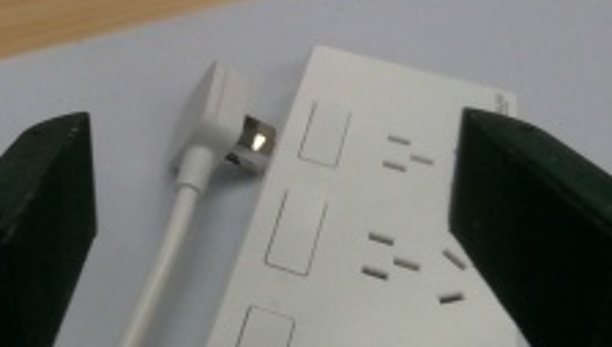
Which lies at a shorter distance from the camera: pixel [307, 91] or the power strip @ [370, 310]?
power strip @ [370, 310]

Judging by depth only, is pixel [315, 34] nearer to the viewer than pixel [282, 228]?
No

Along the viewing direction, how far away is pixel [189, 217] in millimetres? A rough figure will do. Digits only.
200

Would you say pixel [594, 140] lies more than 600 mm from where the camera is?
No

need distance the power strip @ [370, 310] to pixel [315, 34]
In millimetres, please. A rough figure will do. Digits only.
155

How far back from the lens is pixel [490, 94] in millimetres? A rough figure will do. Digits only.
250

